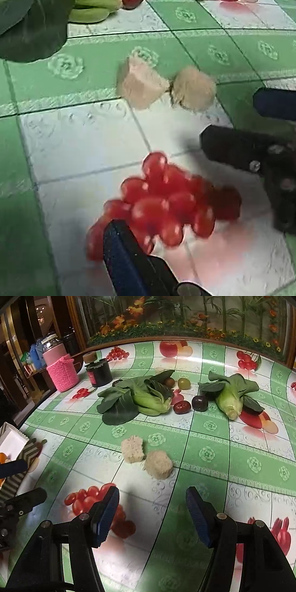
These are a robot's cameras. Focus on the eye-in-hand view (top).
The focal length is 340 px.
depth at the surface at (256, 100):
0.217 metres
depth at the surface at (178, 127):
0.210 metres
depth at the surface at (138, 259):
0.096 metres
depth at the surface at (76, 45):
0.225 metres
